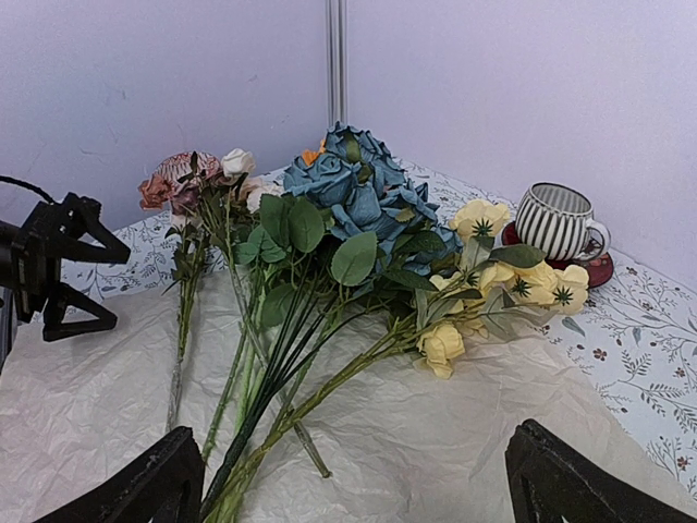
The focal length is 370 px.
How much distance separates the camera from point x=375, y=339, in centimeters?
About 34 cm
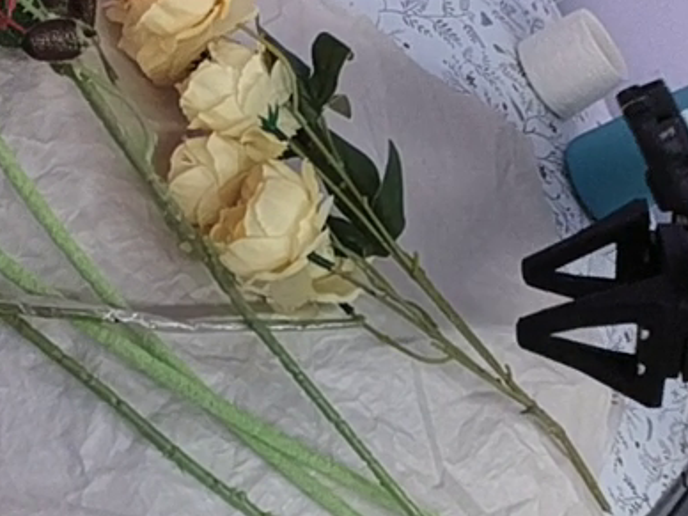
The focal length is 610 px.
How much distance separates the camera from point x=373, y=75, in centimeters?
About 39 cm
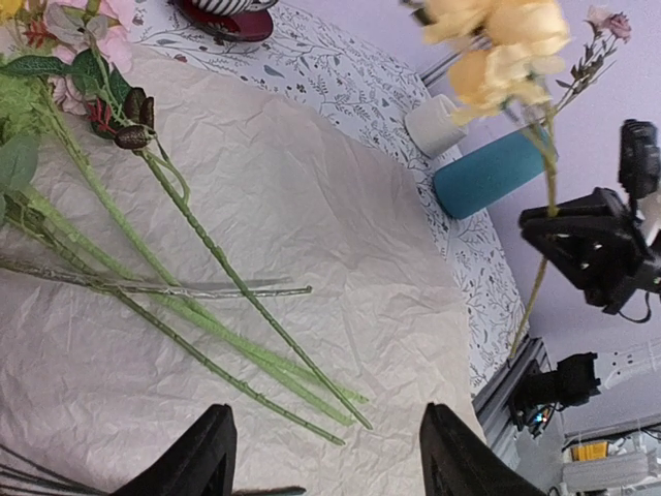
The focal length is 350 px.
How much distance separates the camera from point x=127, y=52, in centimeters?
About 23 cm
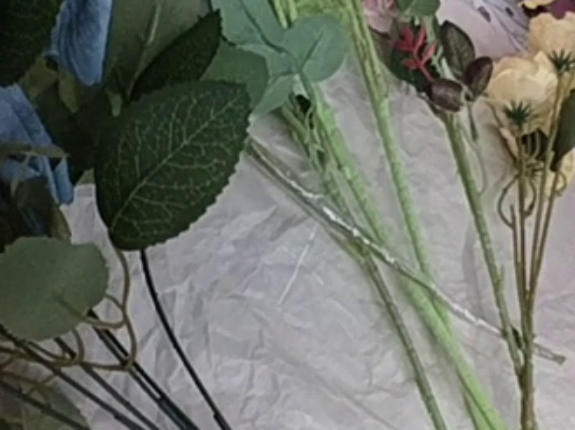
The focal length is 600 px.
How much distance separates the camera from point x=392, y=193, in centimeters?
About 32 cm
